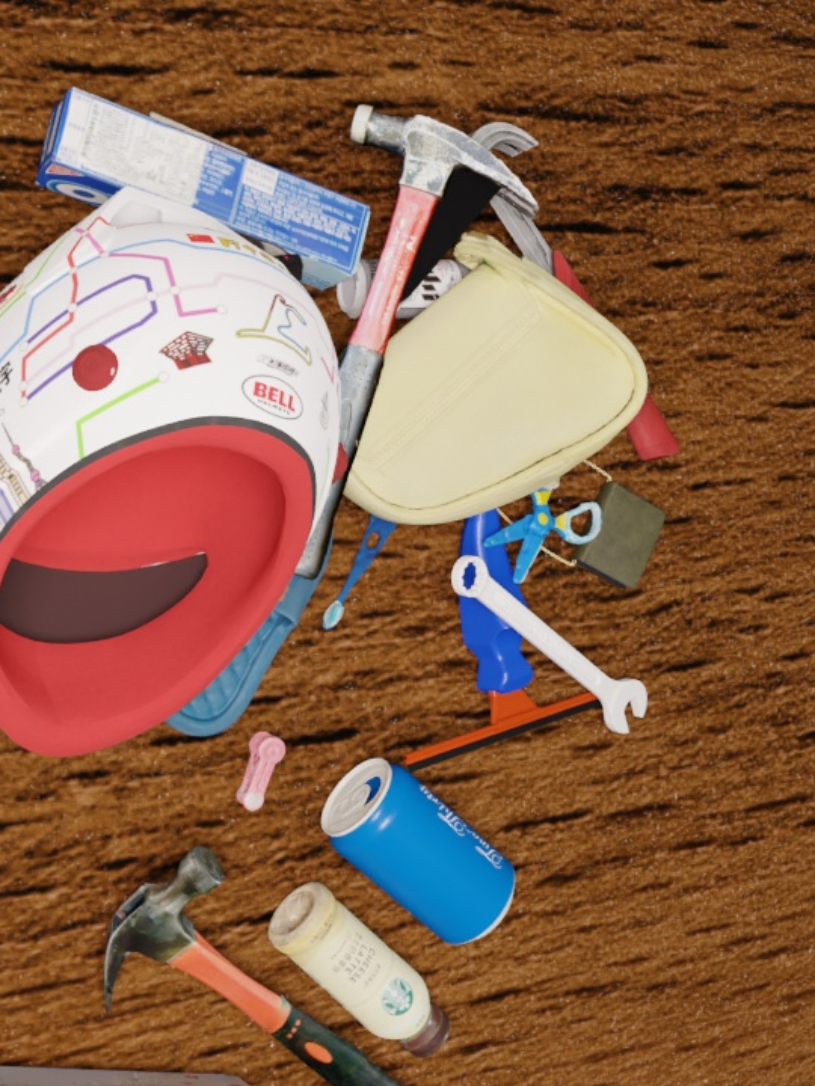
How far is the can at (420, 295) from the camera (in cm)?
103.7
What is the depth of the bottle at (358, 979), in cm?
103.9
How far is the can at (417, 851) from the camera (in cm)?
104.2
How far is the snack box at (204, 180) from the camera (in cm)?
96.0
